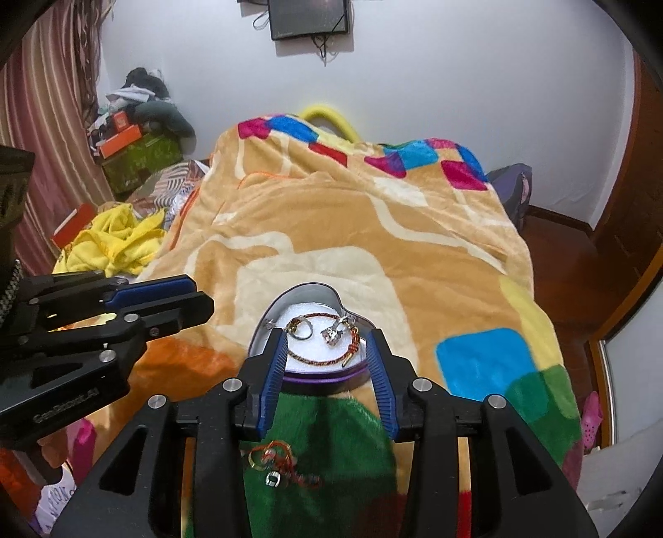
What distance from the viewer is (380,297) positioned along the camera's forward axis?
24.8 centimetres

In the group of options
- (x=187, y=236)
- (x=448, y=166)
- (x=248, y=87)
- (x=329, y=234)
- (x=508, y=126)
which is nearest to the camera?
(x=329, y=234)

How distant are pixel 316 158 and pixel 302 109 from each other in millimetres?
969

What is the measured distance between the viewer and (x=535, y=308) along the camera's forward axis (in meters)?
0.221

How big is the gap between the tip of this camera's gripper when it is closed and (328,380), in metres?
0.056

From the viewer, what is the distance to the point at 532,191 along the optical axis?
1.196 metres

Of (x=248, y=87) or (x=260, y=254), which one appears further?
(x=248, y=87)

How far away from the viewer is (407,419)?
0.211 ft

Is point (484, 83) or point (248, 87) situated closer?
point (484, 83)

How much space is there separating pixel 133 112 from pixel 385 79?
1.471 metres

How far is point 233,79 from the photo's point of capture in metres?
1.116

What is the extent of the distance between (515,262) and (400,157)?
1.384ft

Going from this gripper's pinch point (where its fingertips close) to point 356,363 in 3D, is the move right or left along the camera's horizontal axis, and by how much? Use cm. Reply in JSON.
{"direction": "right", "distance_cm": 2.3}

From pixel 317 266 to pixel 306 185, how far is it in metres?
0.142

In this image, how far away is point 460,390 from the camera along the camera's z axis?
0.554 ft

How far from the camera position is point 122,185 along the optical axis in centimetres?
126.4

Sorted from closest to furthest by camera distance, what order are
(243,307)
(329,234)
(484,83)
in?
(243,307)
(329,234)
(484,83)

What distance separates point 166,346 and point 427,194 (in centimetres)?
57.0

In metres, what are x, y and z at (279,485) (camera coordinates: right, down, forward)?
(-0.030, 0.148, 0.132)

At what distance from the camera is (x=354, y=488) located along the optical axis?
0.414 ft

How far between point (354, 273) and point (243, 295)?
0.121m

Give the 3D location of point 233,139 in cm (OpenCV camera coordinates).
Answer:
(-23.7, -35.6, 58.1)

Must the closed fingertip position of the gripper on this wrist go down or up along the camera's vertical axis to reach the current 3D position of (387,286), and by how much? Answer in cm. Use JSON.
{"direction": "up", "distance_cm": 2.4}

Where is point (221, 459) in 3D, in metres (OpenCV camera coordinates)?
(-0.024, 0.044, 0.046)

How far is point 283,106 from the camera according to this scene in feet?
4.035

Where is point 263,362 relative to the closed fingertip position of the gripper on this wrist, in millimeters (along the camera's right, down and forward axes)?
(-23, -3, -40)

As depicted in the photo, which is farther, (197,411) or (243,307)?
(243,307)
